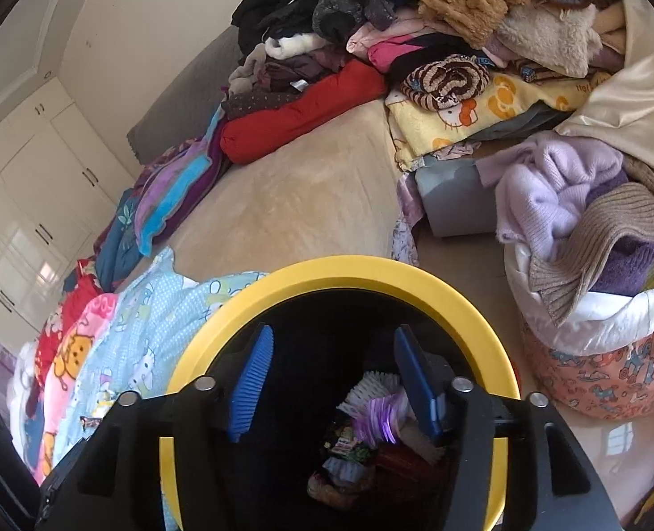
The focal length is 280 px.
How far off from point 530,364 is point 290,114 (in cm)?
80.7

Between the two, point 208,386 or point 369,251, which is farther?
point 369,251

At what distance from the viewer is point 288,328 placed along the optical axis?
25.5cm

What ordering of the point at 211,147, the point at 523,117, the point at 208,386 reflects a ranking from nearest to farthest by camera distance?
the point at 208,386 → the point at 523,117 → the point at 211,147

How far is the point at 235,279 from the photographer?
35.4 centimetres

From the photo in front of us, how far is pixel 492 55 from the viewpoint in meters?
0.40

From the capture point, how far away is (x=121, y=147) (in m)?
2.09

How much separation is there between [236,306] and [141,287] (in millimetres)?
492

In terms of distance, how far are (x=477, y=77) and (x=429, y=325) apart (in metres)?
0.56

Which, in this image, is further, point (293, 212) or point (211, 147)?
point (211, 147)

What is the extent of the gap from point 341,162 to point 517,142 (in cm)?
43.3

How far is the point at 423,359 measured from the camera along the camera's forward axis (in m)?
0.09

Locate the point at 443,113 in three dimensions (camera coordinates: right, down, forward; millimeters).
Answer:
(268, -353, 522)

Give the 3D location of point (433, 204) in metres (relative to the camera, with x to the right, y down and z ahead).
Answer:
(0.274, -0.157, 0.658)

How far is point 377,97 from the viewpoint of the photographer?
2.231 feet

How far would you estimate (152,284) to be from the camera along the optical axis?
475 mm

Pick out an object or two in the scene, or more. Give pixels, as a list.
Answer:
- purple wrapper (376, 421)

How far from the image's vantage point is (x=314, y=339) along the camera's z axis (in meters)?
0.26
